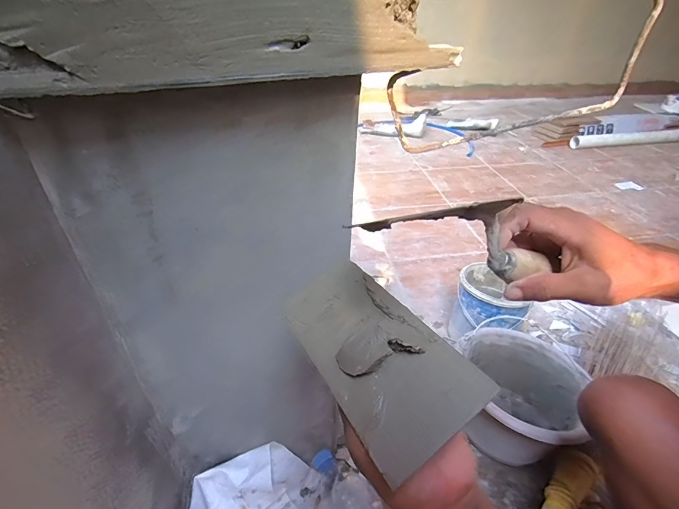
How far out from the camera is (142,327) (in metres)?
0.410

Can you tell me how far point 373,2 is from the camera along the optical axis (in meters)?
0.253

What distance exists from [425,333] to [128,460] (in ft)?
1.212

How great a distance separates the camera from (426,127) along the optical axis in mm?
2304

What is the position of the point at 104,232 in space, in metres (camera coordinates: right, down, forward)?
(-0.217, -0.020, 0.337)

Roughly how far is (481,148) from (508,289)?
79.89 inches

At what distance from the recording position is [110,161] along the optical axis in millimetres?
303

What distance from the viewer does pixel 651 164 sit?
1.862 meters

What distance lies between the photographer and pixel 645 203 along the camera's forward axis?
60.95 inches

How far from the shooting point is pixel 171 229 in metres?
0.352

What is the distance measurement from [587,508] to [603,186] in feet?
5.184

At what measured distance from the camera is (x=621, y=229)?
145.6 cm

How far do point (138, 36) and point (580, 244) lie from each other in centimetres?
34.1

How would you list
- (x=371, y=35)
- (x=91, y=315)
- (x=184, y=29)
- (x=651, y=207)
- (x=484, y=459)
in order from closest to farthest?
(x=184, y=29) → (x=371, y=35) → (x=91, y=315) → (x=484, y=459) → (x=651, y=207)

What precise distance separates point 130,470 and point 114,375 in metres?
0.108

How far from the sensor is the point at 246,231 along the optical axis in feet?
1.219

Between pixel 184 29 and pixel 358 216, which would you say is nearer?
pixel 184 29

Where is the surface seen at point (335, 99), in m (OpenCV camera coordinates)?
(-0.003, -0.132, 0.311)

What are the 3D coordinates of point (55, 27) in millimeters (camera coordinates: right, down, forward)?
(-172, -137, 221)

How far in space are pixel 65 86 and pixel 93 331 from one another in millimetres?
237

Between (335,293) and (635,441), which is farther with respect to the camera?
(635,441)

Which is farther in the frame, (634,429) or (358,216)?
(358,216)

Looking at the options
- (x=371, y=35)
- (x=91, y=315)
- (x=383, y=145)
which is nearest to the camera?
(x=371, y=35)
